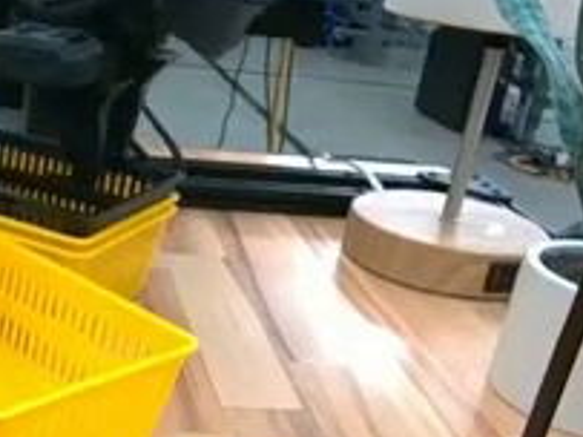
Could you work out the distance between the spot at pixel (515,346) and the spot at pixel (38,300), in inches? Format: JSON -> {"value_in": 9.7}
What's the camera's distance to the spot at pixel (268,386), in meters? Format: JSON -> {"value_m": 0.489}
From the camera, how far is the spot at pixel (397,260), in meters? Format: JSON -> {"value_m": 0.671}
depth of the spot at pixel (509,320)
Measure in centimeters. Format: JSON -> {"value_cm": 52.5}
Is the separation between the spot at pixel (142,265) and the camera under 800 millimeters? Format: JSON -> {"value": true}
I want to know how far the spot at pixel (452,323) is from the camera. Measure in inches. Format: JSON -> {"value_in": 24.3}
